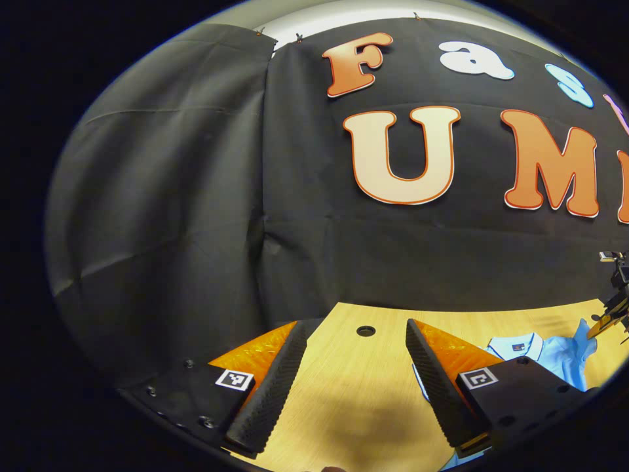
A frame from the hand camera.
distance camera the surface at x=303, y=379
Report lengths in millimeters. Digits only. 376
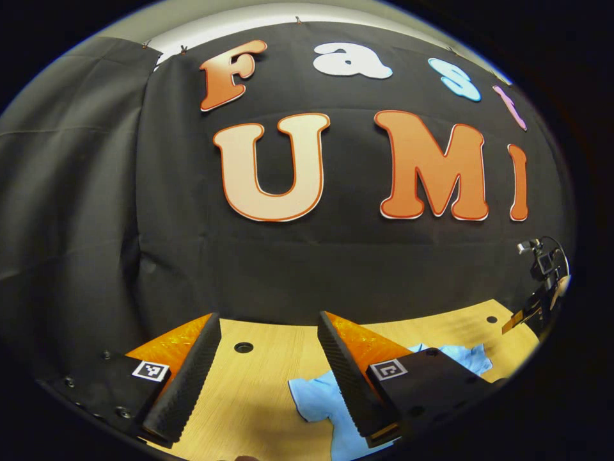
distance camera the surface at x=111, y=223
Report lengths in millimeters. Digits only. 376
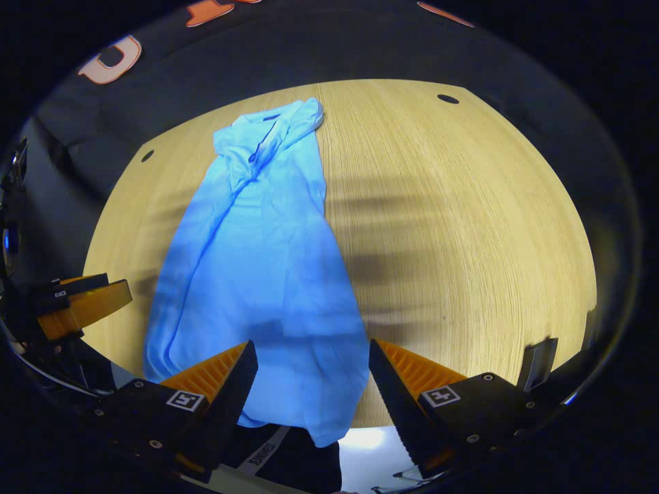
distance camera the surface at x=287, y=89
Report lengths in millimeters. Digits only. 444
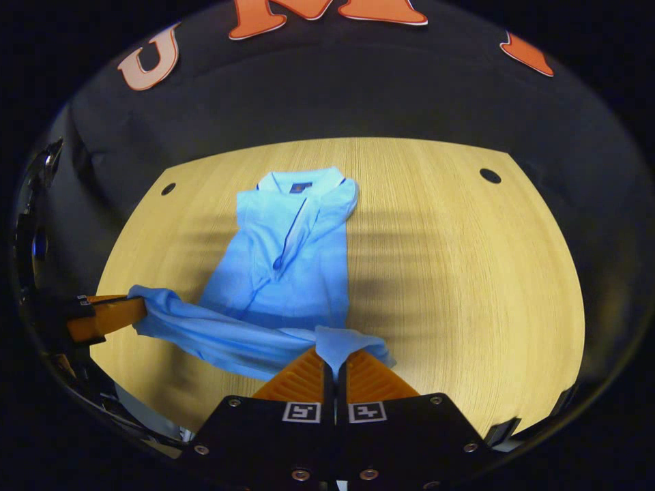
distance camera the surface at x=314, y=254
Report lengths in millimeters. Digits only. 302
